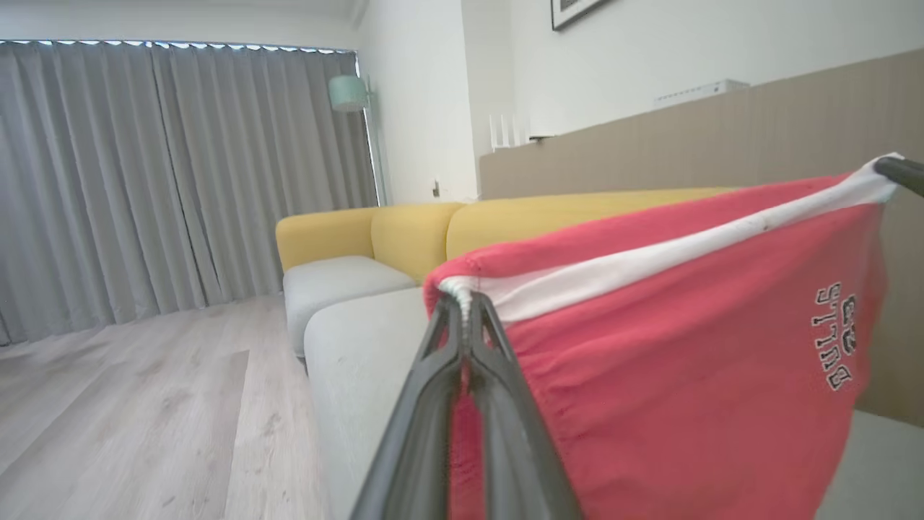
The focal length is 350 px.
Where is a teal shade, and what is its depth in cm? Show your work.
Location: (346, 93)
Opposite edges: (329, 93), (367, 93)
Span in pixels = 367 - 329 = 38 px
Physical span ≈ 28.0 cm
Distance from the camera = focal length · physical span / span in pixels = 350 · 28.0 / 38 = 257.9 cm
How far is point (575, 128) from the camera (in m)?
1.476
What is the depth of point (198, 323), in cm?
237.8
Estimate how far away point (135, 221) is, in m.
2.541
